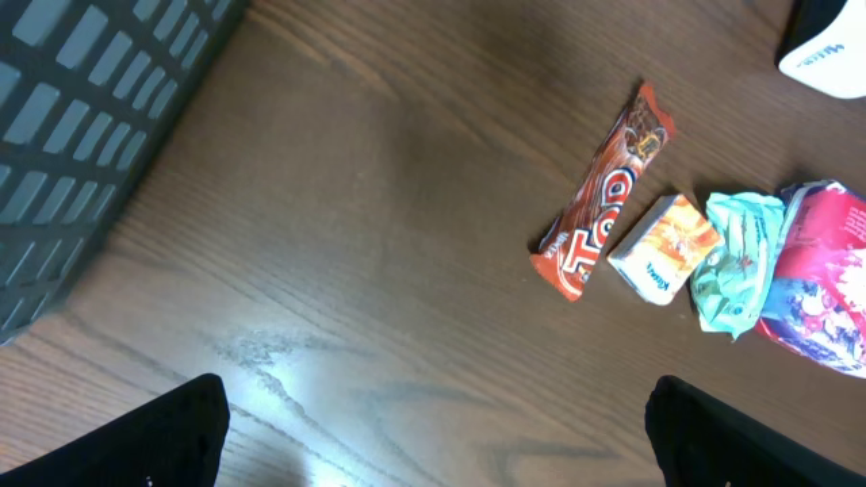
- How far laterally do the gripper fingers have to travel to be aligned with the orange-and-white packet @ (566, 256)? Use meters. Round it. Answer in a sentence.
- The left-right offset of the orange-and-white packet @ (566, 256) with respect to the end effector is 0.10 meters to the right.
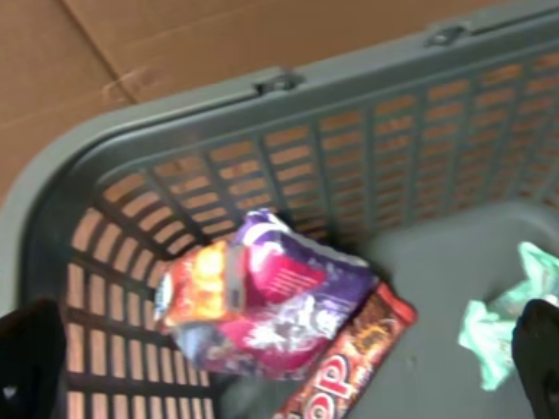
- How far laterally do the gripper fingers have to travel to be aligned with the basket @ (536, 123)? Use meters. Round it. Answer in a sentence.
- The left-right offset of the basket @ (536, 123) with respect to the end effector is 0.19 meters to the right.
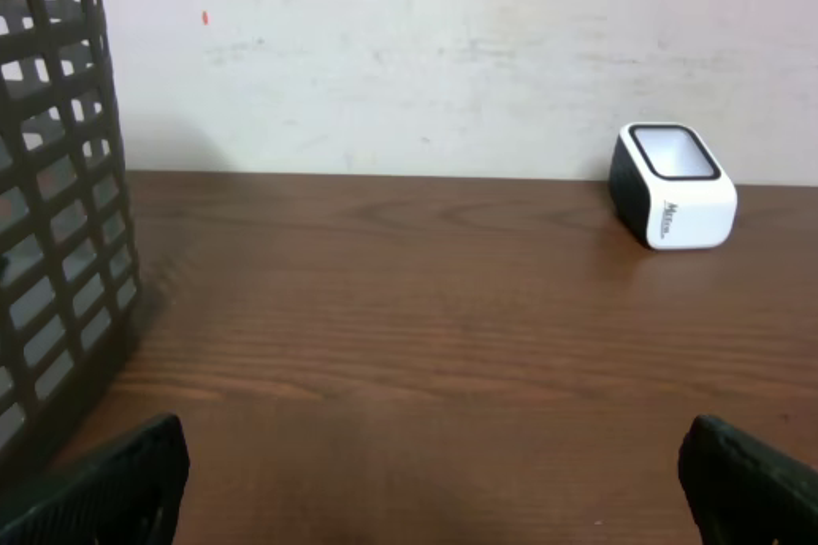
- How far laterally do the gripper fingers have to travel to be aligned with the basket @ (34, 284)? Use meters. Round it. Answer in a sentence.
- The left-right offset of the basket @ (34, 284) with respect to the end effector is 0.17 meters to the left.
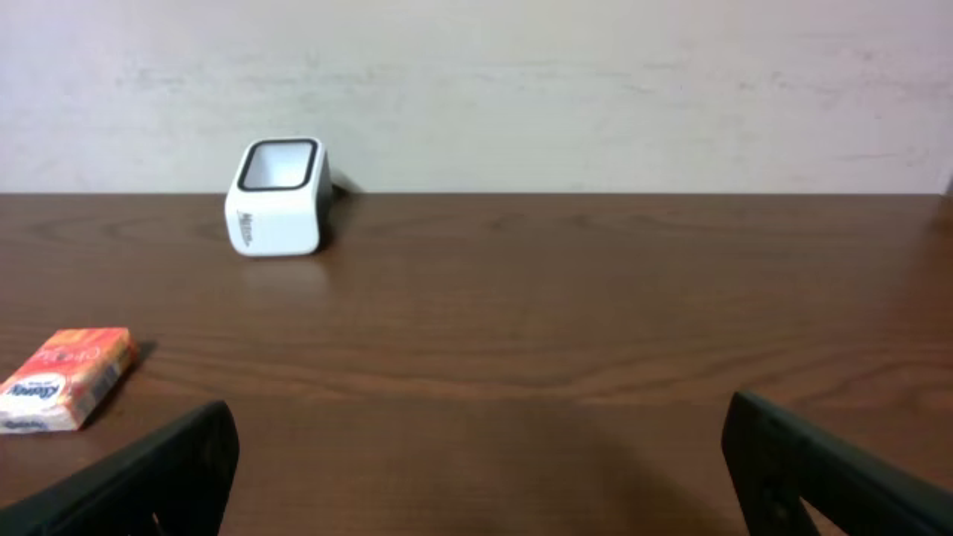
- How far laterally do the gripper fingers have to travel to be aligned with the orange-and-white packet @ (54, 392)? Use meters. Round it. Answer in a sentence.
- The left-right offset of the orange-and-white packet @ (54, 392) with respect to the end effector is 0.26 meters to the left.
